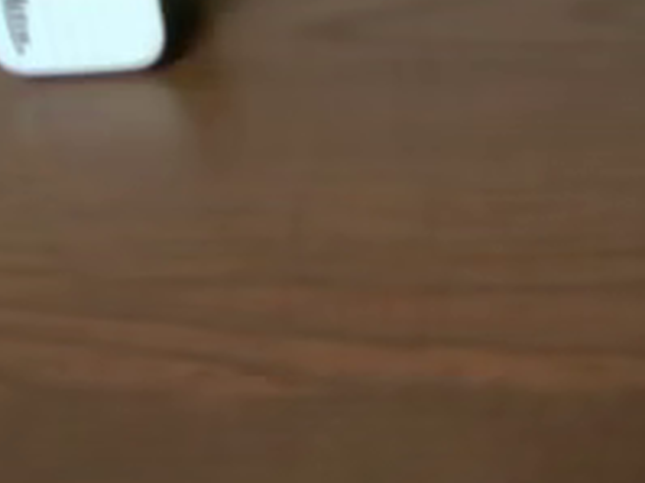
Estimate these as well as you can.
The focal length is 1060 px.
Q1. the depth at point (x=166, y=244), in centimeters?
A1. Point (x=166, y=244) sits about 40.6 cm away.

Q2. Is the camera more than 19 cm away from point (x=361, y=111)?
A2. Yep.

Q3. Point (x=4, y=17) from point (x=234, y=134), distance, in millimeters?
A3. The distance is about 128 mm.

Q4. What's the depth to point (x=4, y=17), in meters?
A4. Somewhere near 0.497 m.

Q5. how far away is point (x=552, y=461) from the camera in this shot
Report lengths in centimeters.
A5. Estimated at 29.9 cm.

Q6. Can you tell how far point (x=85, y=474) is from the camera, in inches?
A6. Estimated at 12.8 in.

